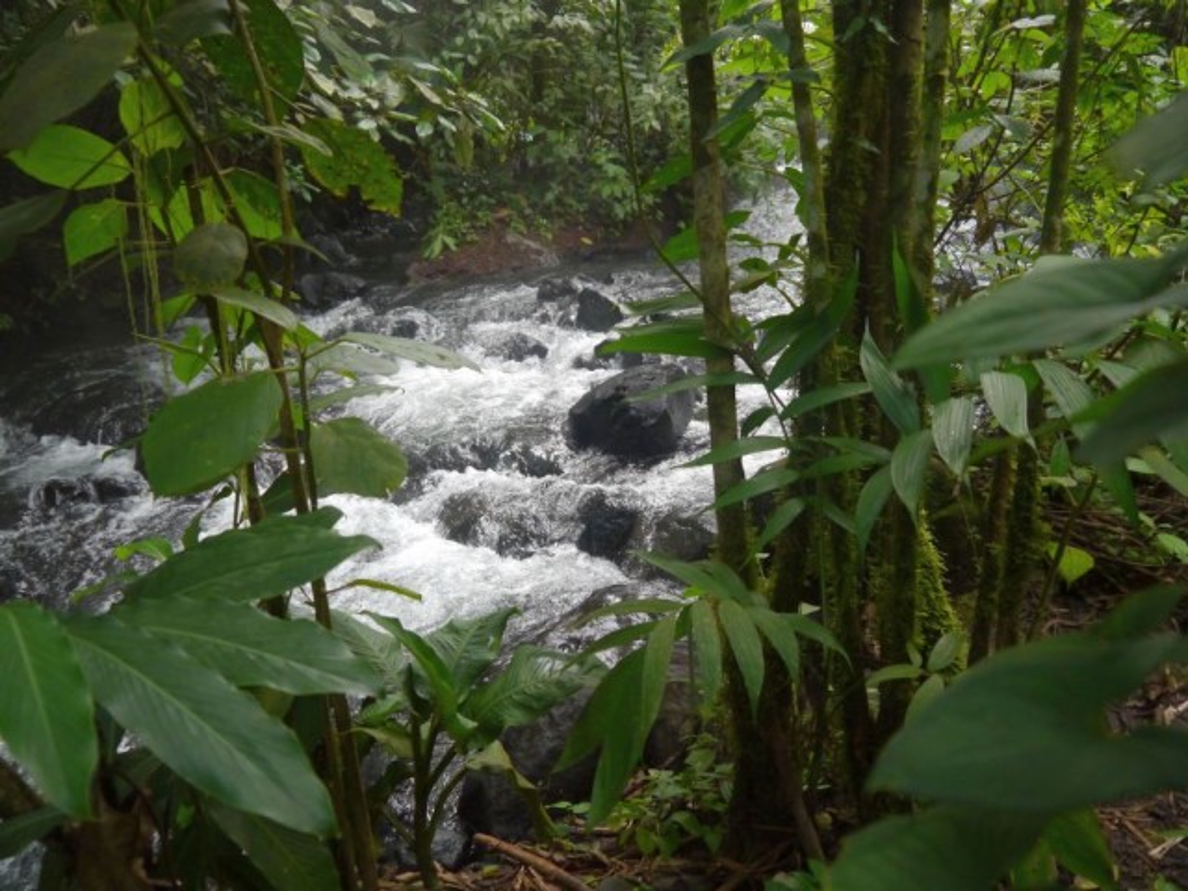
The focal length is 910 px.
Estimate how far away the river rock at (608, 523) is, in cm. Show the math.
Edge pixels: (579, 510), (635, 536)
Physical size ≈ 28.5 cm
Size in pixels = √((635 - 579)² + (536 - 510)²) = 62 px
Depth = focal length × physical size / size in pixels = 910 × 28.5 / 62 = 418.3 cm
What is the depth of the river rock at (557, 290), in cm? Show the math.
Edge pixels: (537, 290), (578, 290)
Physical size ≈ 34.9 cm
Size in pixels = 578 - 537 = 41 px
Depth = focal length × physical size / size in pixels = 910 × 34.9 / 41 = 774.6 cm
